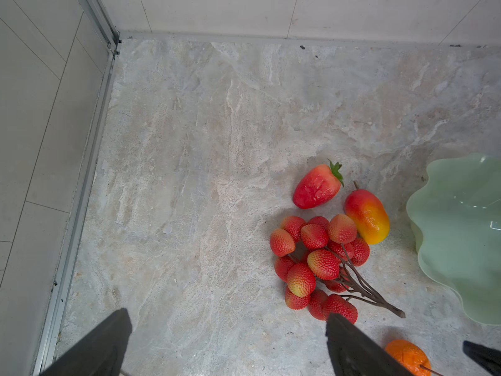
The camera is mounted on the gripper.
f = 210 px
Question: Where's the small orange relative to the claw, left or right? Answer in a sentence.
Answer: In the photo, the small orange is found to the right of the gripper.

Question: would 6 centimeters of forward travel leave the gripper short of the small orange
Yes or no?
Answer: yes

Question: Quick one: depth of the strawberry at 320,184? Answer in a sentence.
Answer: The z-distance from the camera to the strawberry at 320,184 is 32.9 centimeters.

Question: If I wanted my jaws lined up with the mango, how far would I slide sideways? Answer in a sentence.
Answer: Compared with the fingertips, the mango sits off to the side by 19.9 centimeters to the right.

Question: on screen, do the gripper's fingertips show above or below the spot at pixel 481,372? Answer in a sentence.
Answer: The gripper's fingertips appear above the spot at pixel 481,372 in the shot.

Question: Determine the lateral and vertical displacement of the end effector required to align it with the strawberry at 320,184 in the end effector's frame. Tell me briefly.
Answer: Move 13.7 centimeters to the right and 5.3 centimeters down.

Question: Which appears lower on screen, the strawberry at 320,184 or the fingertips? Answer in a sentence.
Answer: In the picture, the fingertips appear lower than the strawberry at 320,184.

